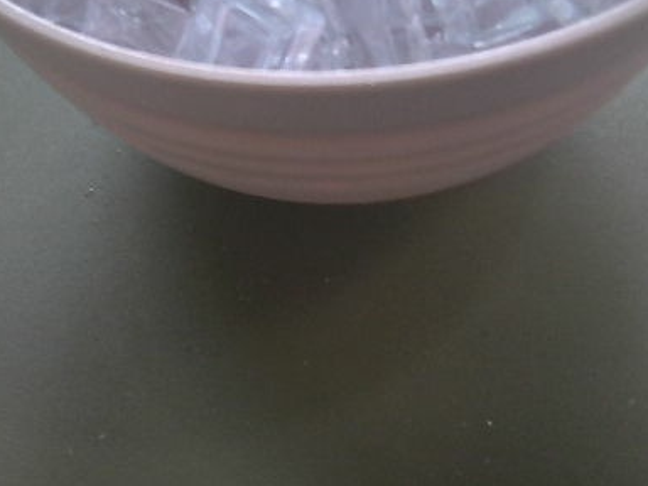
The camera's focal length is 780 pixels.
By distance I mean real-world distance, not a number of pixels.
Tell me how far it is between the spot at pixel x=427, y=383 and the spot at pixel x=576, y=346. 39 mm
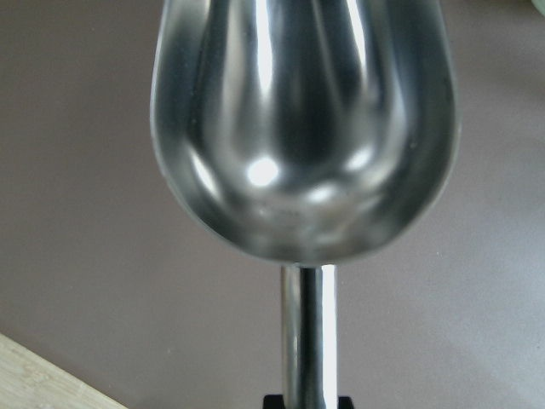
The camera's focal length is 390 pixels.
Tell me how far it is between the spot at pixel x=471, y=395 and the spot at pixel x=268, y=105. 382 mm
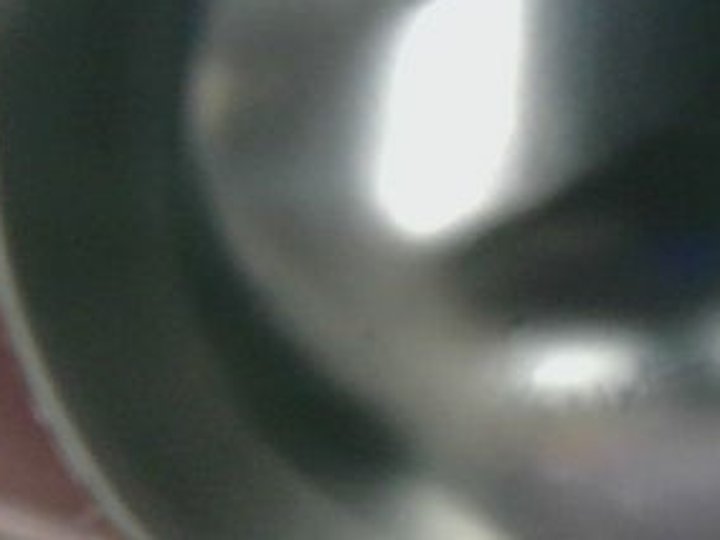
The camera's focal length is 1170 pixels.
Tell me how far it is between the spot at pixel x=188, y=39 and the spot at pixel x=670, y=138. 41 mm
